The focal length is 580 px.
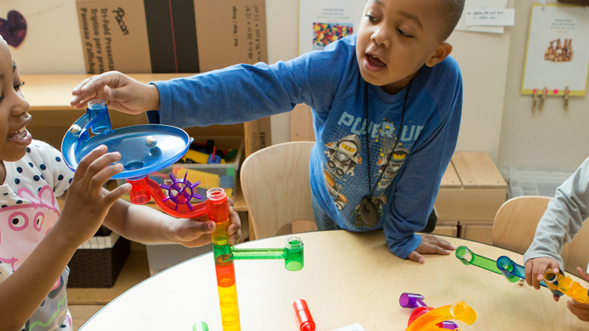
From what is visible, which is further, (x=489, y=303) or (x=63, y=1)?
(x=63, y=1)

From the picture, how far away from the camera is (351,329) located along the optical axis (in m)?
1.12

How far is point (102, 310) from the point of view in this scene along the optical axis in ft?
4.06

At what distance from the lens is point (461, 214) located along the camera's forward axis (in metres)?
2.37

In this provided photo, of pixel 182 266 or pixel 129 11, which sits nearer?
pixel 182 266

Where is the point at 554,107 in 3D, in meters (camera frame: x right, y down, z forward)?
(1.22, -0.27, 2.64)

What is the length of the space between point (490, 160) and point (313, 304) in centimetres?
163

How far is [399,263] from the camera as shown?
1.33 meters

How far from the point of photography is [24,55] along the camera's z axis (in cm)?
258

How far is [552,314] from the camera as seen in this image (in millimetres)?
1143

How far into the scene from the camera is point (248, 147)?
244 centimetres

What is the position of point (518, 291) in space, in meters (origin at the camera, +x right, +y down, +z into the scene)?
(0.49, 0.27, 1.22)

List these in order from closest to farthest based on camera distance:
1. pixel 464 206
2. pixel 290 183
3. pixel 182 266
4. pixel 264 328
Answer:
pixel 264 328 → pixel 182 266 → pixel 290 183 → pixel 464 206

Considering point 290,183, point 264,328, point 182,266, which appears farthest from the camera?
point 290,183

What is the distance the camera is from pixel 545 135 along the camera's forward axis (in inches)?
106

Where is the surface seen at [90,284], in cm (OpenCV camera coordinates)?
(-87, 51, 255)

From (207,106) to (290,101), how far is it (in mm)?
205

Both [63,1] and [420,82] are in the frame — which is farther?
[63,1]

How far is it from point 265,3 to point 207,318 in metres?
1.64

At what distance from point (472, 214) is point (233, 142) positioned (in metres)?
1.10

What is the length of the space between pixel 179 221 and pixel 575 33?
2144 mm

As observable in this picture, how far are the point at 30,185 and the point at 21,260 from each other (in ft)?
0.48

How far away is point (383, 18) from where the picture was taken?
116cm
